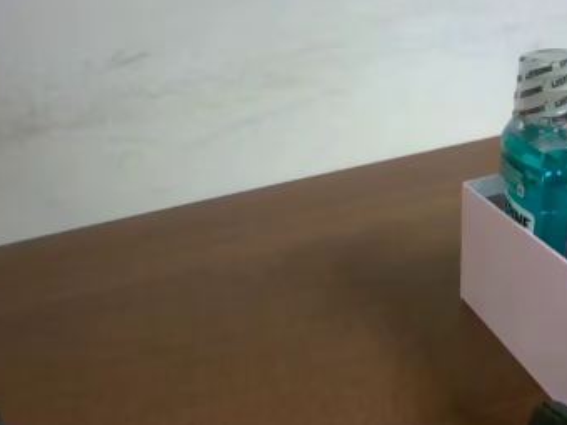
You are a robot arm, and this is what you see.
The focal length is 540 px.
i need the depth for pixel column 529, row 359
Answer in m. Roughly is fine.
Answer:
About 0.32 meters.
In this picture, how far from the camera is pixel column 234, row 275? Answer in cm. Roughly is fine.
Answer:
About 47 centimeters.
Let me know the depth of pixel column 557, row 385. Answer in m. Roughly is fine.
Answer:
About 0.29 meters.
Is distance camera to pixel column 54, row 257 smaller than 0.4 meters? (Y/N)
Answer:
N.
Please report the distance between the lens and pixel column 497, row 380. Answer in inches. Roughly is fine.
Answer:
About 13 inches.
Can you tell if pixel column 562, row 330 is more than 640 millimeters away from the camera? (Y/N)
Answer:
N.
